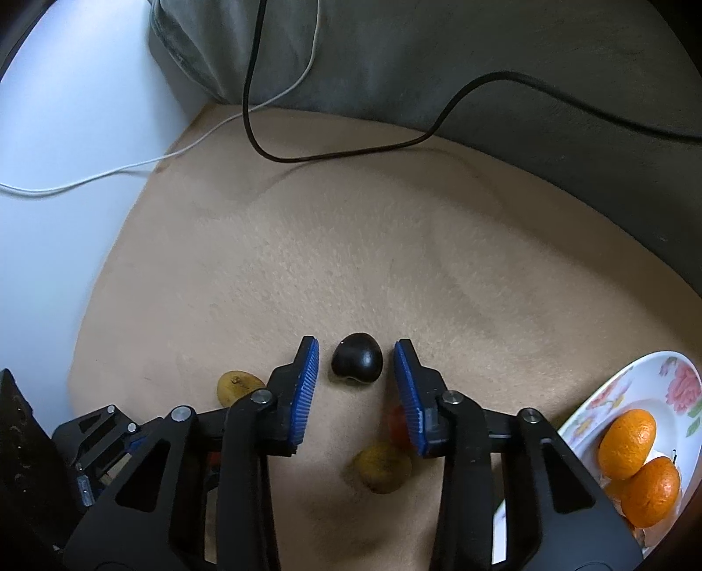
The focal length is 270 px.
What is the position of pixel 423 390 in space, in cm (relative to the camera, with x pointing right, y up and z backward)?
(2.3, -3.8, -8.3)

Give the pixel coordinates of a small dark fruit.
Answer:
(356, 365)

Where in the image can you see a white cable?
(109, 171)

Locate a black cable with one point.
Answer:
[334,156]

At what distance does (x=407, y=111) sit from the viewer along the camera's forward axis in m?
0.158

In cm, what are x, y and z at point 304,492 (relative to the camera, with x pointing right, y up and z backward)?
(-2.6, -11.4, -10.9)

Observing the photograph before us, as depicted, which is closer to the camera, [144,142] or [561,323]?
[561,323]

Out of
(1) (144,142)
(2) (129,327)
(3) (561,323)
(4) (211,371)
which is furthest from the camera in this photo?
(1) (144,142)

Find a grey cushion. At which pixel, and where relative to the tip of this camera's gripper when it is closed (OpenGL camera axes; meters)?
(439, 66), offset (0.047, 0.154, 0.018)

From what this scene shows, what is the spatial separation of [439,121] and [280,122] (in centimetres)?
14.8

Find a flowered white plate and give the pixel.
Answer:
(650, 365)

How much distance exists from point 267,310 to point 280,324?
12 millimetres

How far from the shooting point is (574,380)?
0.096 m

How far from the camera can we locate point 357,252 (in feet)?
0.483

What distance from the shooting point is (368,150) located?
0.554 ft

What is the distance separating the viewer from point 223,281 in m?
0.163

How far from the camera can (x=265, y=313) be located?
0.148 meters

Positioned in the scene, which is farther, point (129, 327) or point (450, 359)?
point (129, 327)

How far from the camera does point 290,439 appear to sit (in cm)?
6.5

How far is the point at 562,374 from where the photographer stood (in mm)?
99

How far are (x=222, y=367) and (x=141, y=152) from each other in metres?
0.265

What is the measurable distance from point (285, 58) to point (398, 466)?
0.881ft
